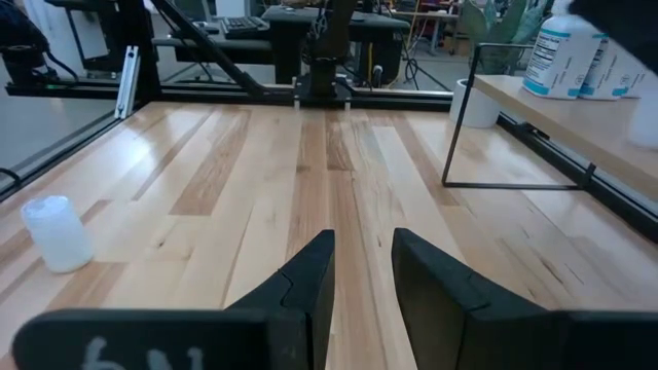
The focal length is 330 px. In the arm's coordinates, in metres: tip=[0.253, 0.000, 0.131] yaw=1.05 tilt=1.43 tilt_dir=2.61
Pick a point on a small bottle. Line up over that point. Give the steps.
Small bottle: pixel (568, 42)
Spot straight below the gripper: below the picture
Offset right in the picture ≈ 0.188 m
Offset up in the picture ≈ 0.219 m
Picture right, in the arm's axes = (cos(yaw), sin(yaw)) = (cos(1.05), sin(1.05)) = (0.498, 0.867)
Picture up, in the arm's axes = (-sin(yaw), cos(yaw)) = (-0.867, 0.498)
Move = offset right × picture right + offset up × picture up = 0.188 × (0.498, 0.867) + 0.219 × (-0.867, 0.498) = (-0.096, 0.272) m
Goal = tip + move = (0.253, 0.000) + (-0.096, 0.272) = (0.157, 0.272) m
Length of the move = √((-0.096)² + 0.272²) = 0.288 m
Lined up already (within 0.02 m)? 0.288 ≥ 0.02, so no
